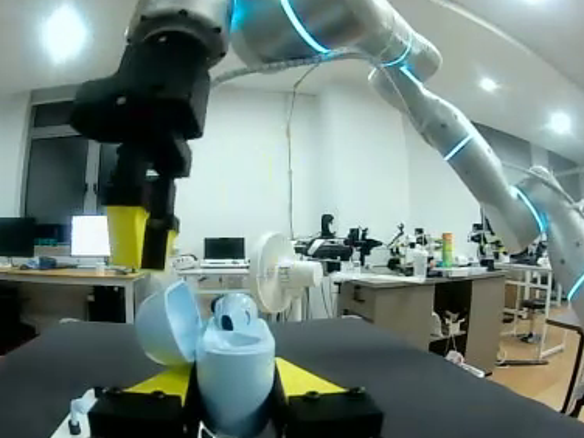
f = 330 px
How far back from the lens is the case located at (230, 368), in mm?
86 mm
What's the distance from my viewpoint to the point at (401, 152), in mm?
3021 mm
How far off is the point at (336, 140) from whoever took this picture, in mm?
2851 mm
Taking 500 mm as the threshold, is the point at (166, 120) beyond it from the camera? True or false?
false
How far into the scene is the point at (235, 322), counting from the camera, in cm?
9.7 cm
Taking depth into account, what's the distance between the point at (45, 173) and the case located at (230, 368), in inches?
132.1 in
